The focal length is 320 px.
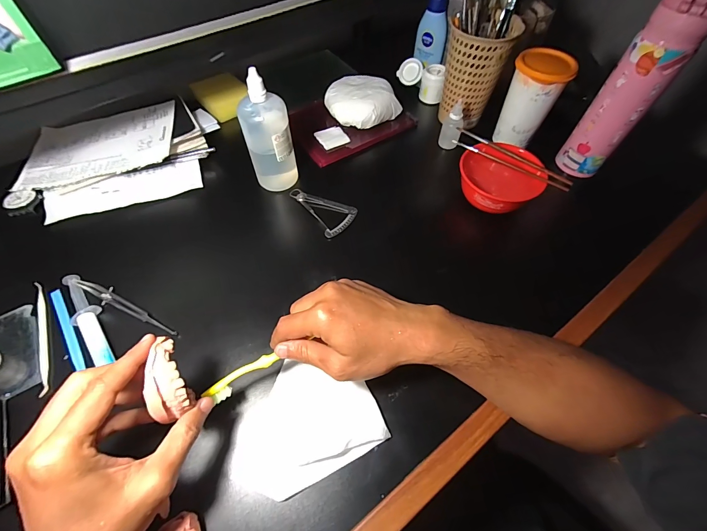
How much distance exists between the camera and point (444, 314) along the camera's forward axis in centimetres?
28.6

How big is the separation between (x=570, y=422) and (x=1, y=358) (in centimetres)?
55.4

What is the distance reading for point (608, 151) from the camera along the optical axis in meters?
0.46

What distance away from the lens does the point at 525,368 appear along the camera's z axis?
10.69 inches

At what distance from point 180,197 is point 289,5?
0.30m

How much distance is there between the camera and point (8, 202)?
41.7 cm

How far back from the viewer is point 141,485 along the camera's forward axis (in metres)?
0.22

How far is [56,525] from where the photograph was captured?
0.19 m

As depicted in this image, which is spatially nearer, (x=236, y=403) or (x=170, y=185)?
(x=236, y=403)

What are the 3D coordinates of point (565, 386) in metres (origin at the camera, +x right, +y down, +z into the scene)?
(0.179, 0.102, 0.274)

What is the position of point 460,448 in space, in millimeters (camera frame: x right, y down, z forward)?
(99, 170, 301)

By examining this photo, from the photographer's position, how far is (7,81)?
0.29 metres

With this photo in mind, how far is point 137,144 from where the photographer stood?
47.2cm

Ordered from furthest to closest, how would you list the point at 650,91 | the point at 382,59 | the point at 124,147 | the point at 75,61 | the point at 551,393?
the point at 382,59
the point at 124,147
the point at 650,91
the point at 75,61
the point at 551,393

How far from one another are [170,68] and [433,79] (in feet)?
1.50

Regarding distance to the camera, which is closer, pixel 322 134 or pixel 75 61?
pixel 75 61

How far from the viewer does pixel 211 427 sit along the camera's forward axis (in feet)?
1.02

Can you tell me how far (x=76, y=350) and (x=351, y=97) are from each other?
1.618 feet

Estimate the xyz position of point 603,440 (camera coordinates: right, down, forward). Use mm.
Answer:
(207, 145, 269)

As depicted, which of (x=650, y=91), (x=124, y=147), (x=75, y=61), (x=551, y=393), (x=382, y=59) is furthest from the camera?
(x=382, y=59)

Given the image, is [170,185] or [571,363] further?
[170,185]

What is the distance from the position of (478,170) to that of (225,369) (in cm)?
43.3

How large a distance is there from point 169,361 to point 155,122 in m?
0.42
